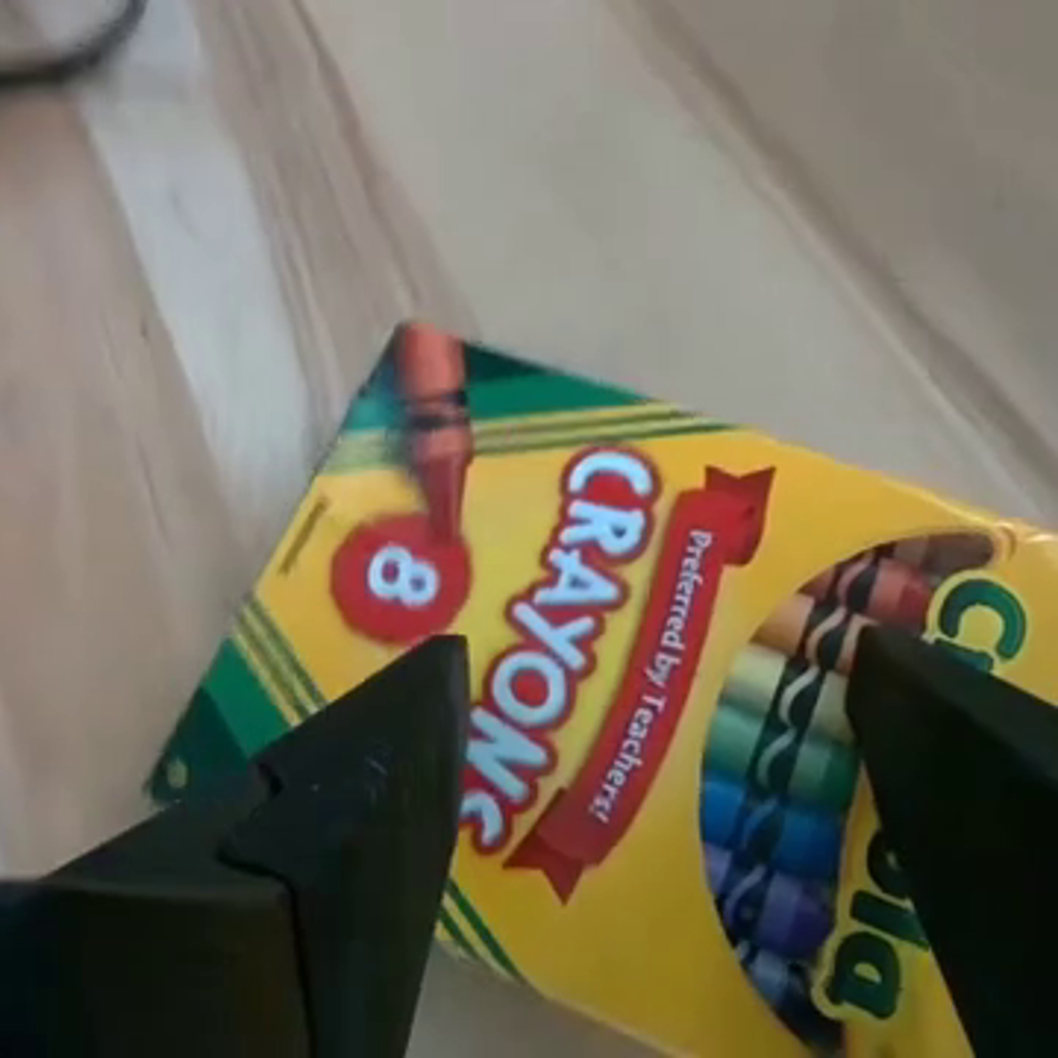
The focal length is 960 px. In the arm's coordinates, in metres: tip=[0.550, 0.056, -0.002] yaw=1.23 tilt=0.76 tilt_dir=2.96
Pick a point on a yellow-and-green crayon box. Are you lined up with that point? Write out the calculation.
Yellow-and-green crayon box: pixel (630, 706)
Where the gripper would land, going straight down: (688, 684)
Gap right in the picture ≈ -0.006 m
Gap up in the picture ≈ -0.004 m
Picture right, in the arm's axes = (cos(yaw), sin(yaw)) = (cos(1.23), sin(1.23)) = (0.334, 0.942)
Picture up, in the arm's axes = (-sin(yaw), cos(yaw)) = (-0.942, 0.334)
Move = gap right * picture right + gap up * picture up = -0.006 * (0.334, 0.942) + (-0.004) * (-0.942, 0.334) = (0.002, -0.007) m
New position = tip + move = (0.550, 0.056) + (0.002, -0.007) = (0.552, 0.049) m
Distance to move = sqrt(0.002^2 + (-0.007)^2) = 0.007 m
Lined up (within 0.02 m)? 0.007 < 0.02, so yes
